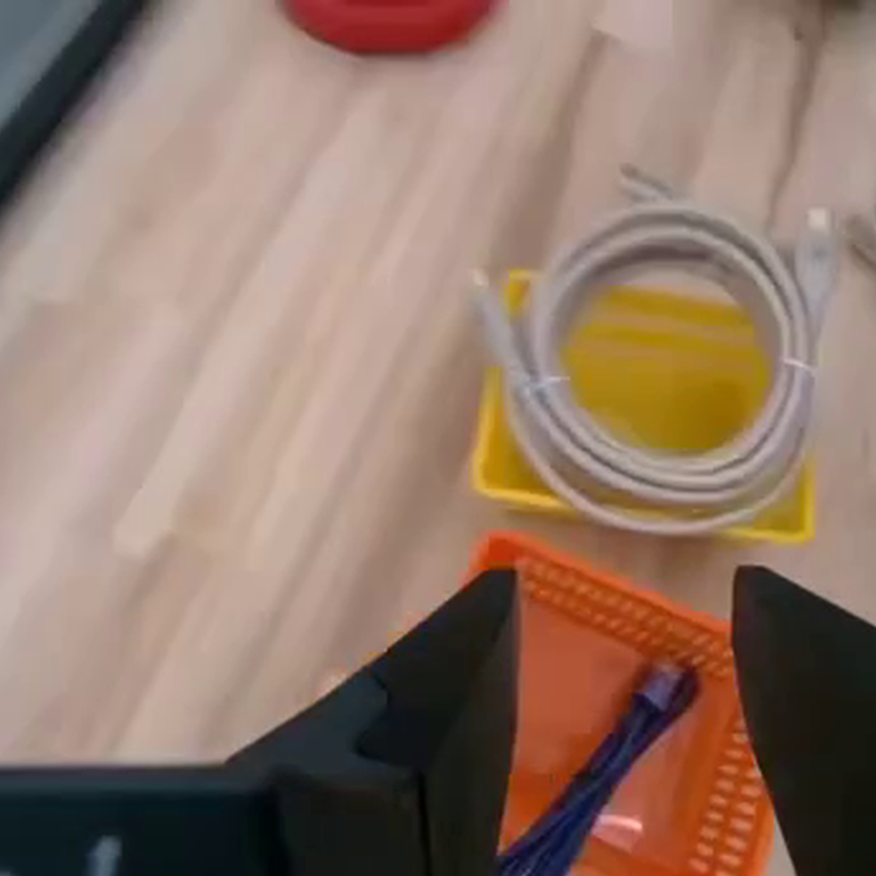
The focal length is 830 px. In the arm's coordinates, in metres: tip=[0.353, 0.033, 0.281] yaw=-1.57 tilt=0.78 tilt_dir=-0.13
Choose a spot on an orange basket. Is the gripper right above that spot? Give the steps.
Orange basket: at (678, 849)
Spot straight below the gripper: (504, 773)
Gap right in the picture ≈ 0.078 m
Gap up in the picture ≈ -0.032 m
Picture right, in the arm's axes = (cos(yaw), sin(yaw)) = (cos(-1.57), sin(-1.57)) = (0.001, -1.000)
Picture up, in the arm's axes = (-sin(yaw), cos(yaw)) = (1.000, 0.001)
Move = gap right × picture right + gap up × picture up = 0.078 × (0.001, -1.000) + (-0.032) × (1.000, 0.001) = (-0.032, -0.078) m
Goal = tip + move = (0.353, 0.033) + (-0.032, -0.078) = (0.321, -0.045) m
Length of the move = √((-0.032)² + (-0.078)²) = 0.084 m
Lined up (within 0.02 m)? 0.084 ≥ 0.02, so no
